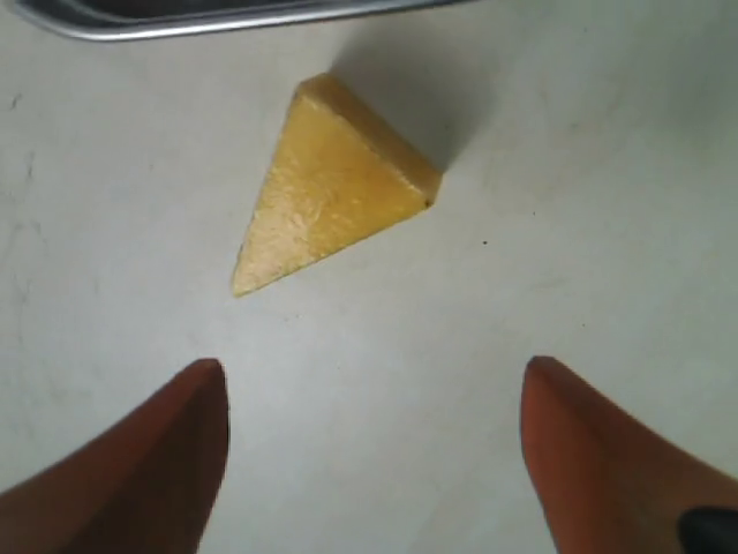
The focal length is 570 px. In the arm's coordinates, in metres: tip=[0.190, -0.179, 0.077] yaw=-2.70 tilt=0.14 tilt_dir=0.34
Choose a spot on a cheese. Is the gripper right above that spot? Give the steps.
Cheese: pixel (329, 184)
Spot straight below the gripper: (406, 261)
Error right in the picture ~ -0.020 m
Error up in the picture ~ 0.035 m
Picture right, in the arm's axes = (cos(yaw), sin(yaw)) = (cos(-2.70), sin(-2.70)) = (-0.904, -0.427)
Picture up, in the arm's axes = (-sin(yaw), cos(yaw)) = (0.427, -0.904)
Move = error right * picture right + error up * picture up = -0.020 * (-0.904, -0.427) + 0.035 * (0.427, -0.904) = (0.033, -0.023) m
Goal = tip + move = (0.190, -0.179) + (0.033, -0.023) = (0.223, -0.202) m
Length of the move = sqrt(0.033**2 + (-0.023)**2) = 0.040 m
Lined up (within 0.02 m)? 0.040 >= 0.02, so no
